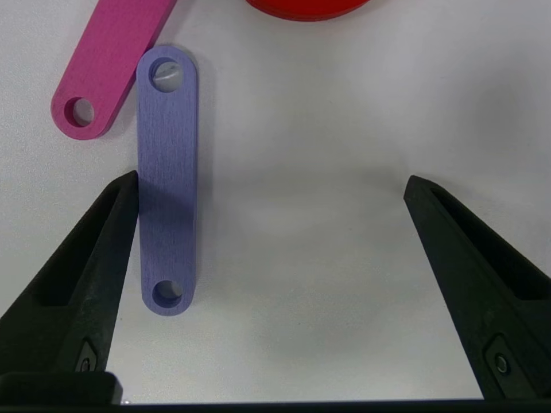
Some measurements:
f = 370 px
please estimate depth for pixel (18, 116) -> Looking through the camera, pixel (18, 116) is about 98 mm away.
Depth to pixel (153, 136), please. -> Pixel (153, 136) lies at roughly 101 mm from the camera.
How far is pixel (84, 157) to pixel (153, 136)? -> Pixel (84, 157) and pixel (153, 136) sit about 22 mm from each other.
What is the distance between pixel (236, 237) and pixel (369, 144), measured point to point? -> The 3D distance between pixel (236, 237) and pixel (369, 144) comes to 47 mm.
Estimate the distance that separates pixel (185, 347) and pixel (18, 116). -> The distance separating pixel (185, 347) and pixel (18, 116) is roughly 86 mm.
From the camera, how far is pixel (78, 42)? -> The camera is separated from pixel (78, 42) by 94 mm.
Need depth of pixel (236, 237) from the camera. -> In this image, the depth of pixel (236, 237) is roughly 111 mm.
